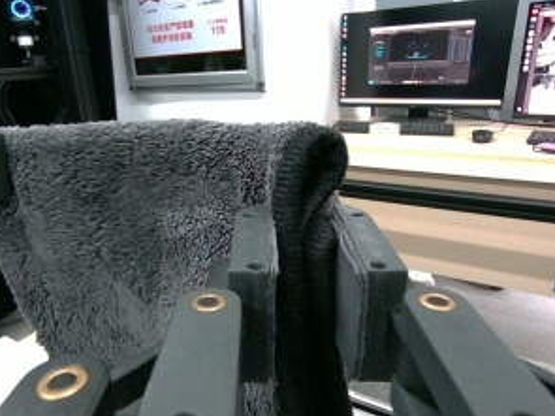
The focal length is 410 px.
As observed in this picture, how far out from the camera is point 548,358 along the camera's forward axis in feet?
4.706

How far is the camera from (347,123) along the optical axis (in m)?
1.613

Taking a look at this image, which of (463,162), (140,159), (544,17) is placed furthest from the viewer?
(544,17)

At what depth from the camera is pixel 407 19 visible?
1.537 m

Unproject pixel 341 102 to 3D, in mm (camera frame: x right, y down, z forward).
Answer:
(275, -455, 1775)

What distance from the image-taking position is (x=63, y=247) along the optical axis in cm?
15.6

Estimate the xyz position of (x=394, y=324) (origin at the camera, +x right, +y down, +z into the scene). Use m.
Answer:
(0.021, 0.021, 0.075)

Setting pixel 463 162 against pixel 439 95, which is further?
pixel 439 95

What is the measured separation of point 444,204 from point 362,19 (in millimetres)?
1000

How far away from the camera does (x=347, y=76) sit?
1724 millimetres

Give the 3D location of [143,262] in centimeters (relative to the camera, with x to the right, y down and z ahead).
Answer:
(-4.8, 2.0, 14.7)

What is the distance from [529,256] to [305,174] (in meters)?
1.348

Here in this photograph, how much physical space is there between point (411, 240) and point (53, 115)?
1.386m

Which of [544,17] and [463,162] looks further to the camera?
[544,17]

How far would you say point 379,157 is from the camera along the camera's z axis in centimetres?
129.7

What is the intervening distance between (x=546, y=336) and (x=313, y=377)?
71.43 inches

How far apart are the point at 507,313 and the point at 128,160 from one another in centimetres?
189.0

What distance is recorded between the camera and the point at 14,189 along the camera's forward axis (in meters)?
0.150

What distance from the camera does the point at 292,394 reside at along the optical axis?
9.1 cm

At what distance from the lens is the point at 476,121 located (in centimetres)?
155.7

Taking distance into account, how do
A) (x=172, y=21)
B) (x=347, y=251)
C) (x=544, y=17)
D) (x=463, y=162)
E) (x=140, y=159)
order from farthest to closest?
1. (x=172, y=21)
2. (x=544, y=17)
3. (x=463, y=162)
4. (x=140, y=159)
5. (x=347, y=251)

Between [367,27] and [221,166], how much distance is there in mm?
1699

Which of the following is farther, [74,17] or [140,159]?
[74,17]
